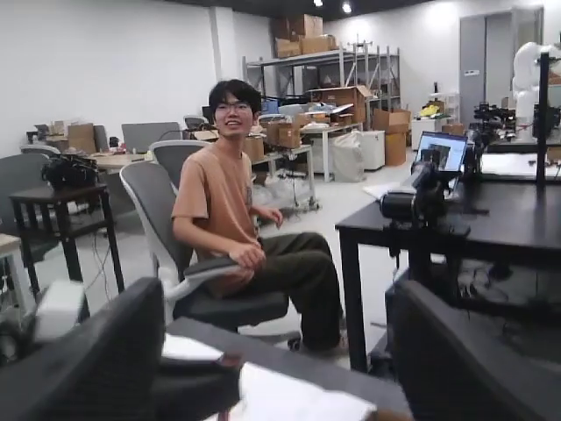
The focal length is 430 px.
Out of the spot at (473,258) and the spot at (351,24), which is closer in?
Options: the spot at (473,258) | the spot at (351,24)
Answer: the spot at (473,258)
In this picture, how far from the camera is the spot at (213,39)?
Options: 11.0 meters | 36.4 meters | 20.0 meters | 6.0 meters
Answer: 6.0 meters
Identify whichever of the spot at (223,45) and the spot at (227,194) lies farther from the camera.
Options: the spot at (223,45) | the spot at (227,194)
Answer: the spot at (223,45)
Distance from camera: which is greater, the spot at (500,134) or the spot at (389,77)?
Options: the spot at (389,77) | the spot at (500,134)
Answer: the spot at (389,77)
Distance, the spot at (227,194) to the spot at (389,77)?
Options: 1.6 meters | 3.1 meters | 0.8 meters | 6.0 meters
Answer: 6.0 meters
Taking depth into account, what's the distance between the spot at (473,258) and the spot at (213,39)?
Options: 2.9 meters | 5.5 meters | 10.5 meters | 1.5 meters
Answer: 5.5 meters
